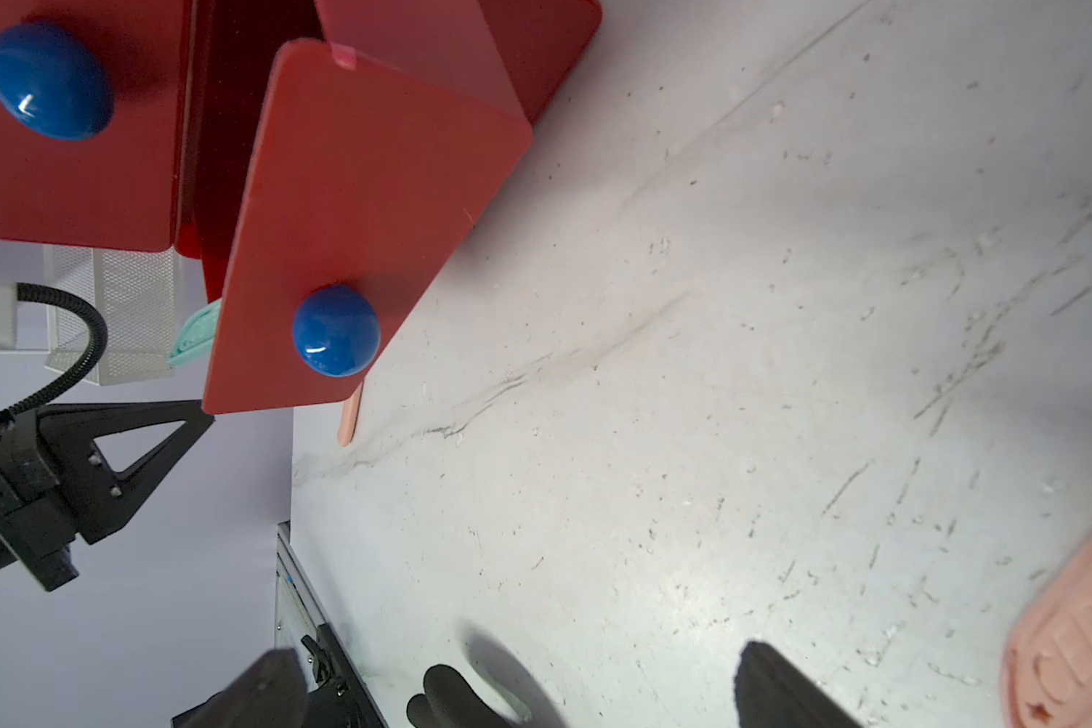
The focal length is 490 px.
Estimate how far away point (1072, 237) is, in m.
0.114
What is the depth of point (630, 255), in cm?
21.2
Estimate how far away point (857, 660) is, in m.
0.151
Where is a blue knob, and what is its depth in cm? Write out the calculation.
Pixel: (47, 78)
Edges: (15, 117), (85, 47)
Size in the image = sqrt((85 - 15)^2 + (117 - 47)^2) = 99 px
True size ≈ 2.9 cm
Distance from the camera = focal length * true size / size in the image = 490 * 2.9 / 99 = 14.4 cm
